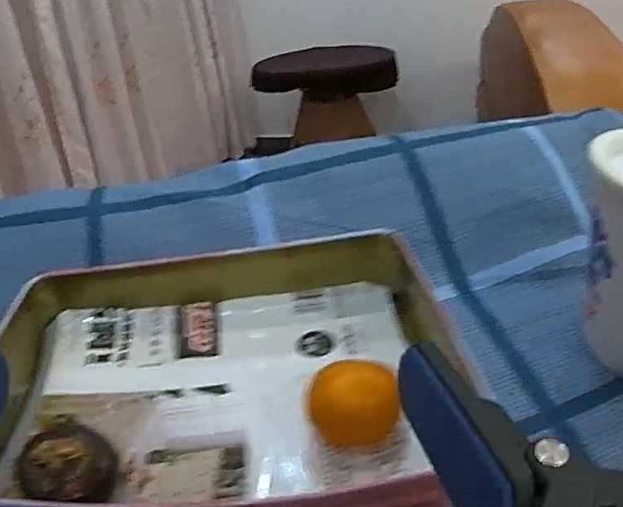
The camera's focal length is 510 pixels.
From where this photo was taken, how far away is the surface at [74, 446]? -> The surface at [74, 446] sits about 16.9 centimeters away.
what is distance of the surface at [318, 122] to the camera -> It's about 203.7 centimeters away.
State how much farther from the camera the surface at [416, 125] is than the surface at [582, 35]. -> 143.9 centimeters, approximately.
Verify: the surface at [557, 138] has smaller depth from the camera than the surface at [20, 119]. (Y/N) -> Y
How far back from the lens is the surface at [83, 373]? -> About 24.2 centimeters from the camera.
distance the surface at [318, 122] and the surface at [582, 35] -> Straight line: 119.5 centimeters.
